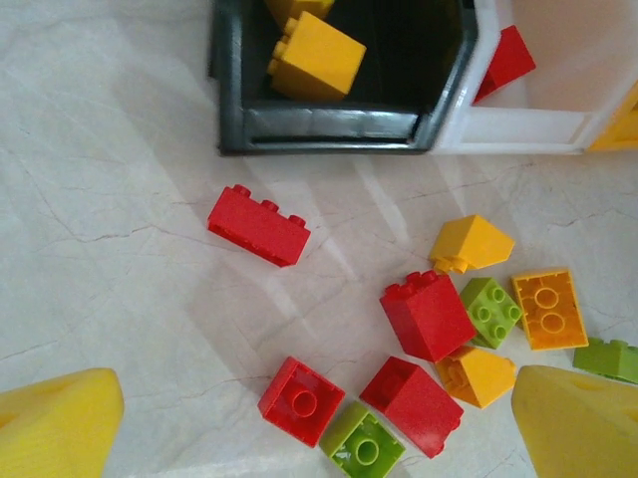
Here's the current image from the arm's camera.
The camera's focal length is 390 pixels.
- Determine if the black plastic bin seen at column 329, row 124 sits right or left of the white plastic bin seen at column 518, row 127 in the picture.
Options: left | right
- left
- Would the fingertips stop short of being level with the white plastic bin seen at column 518, row 127 if the gripper moved 40 cm the way it points?
Options: No | Yes
- No
- Which vertical direction in the image takes the gripper toward the white plastic bin seen at column 518, row 127, down or up?
Options: down | up
- up
- Moving the gripper 30 cm ahead, are its fingertips carried past the black plastic bin seen at column 329, row 124?
Options: Yes | No
- Yes
